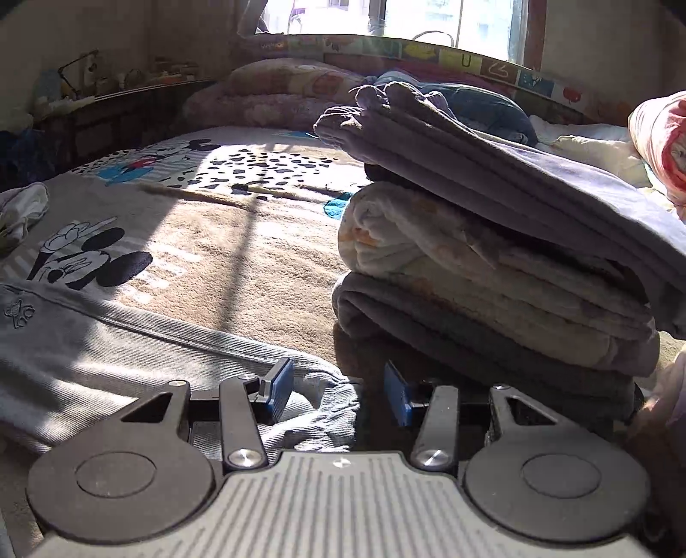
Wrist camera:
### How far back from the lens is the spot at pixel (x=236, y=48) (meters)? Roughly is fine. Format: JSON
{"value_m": 1.26}

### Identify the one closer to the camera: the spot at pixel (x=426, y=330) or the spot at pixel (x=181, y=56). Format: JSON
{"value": "spot at pixel (x=426, y=330)"}

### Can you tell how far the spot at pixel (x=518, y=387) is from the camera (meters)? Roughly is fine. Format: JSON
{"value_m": 0.18}

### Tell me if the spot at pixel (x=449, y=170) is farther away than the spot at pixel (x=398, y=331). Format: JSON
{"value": false}

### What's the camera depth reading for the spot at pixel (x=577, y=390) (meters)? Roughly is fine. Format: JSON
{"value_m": 0.16}

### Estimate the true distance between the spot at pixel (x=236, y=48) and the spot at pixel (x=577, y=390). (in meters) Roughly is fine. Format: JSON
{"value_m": 1.85}

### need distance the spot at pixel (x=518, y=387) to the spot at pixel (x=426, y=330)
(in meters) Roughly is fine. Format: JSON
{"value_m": 0.07}

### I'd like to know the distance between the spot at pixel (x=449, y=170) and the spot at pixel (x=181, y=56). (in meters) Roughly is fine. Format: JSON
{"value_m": 2.04}

